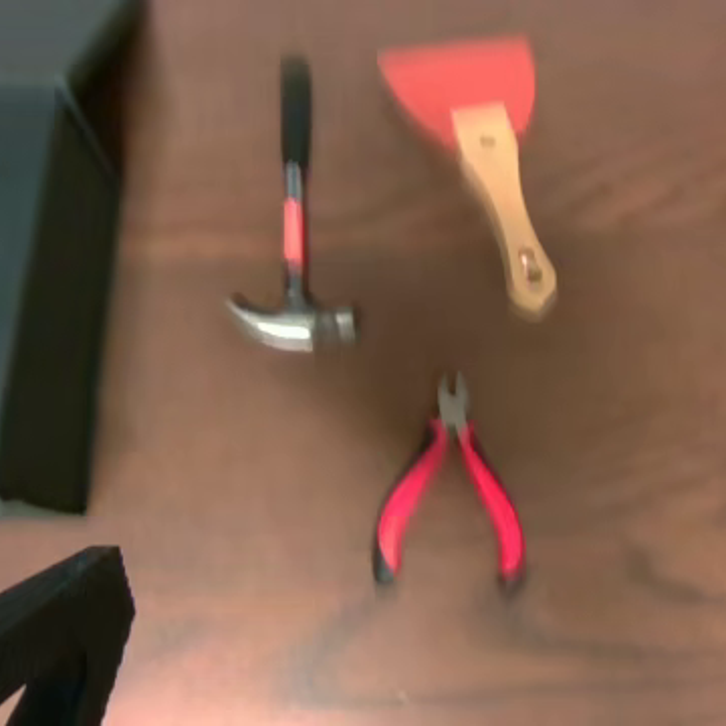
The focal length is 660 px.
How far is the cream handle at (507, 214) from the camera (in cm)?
39.4
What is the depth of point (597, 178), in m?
0.40
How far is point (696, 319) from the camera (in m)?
0.38
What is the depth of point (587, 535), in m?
0.33
